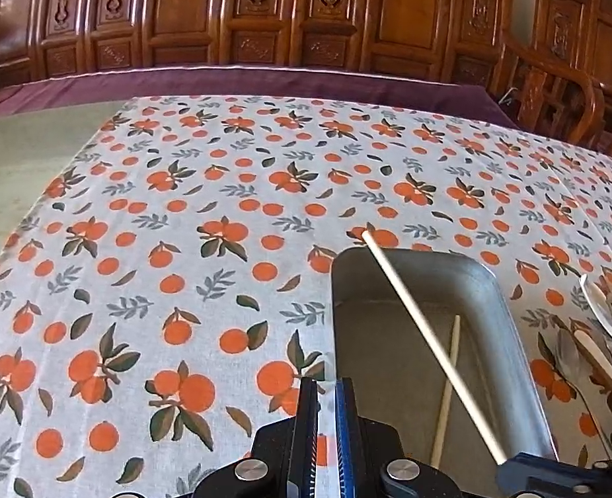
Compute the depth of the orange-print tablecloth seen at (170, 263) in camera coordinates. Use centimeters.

33.6 cm from the camera.

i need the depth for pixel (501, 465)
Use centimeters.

Maybe 16.2 cm.

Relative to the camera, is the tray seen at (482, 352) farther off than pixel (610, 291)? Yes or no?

no

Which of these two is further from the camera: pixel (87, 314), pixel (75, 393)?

Pixel (87, 314) lies farther out.

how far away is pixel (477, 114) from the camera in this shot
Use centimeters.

The depth is 101.1 cm.

